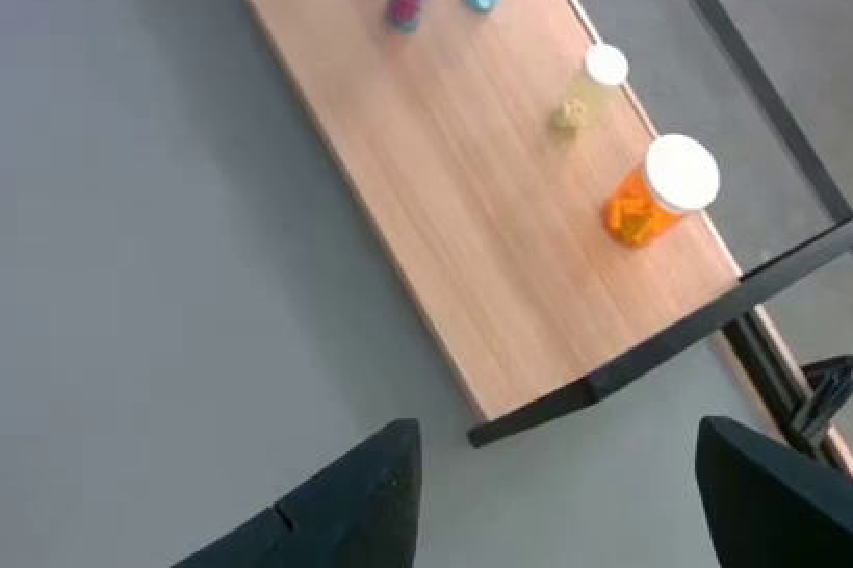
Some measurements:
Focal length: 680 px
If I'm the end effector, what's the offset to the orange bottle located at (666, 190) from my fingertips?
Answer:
To get to the orange bottle located at (666, 190): 7.3 cm to the right, 0.4 cm up and 27.0 cm forward.
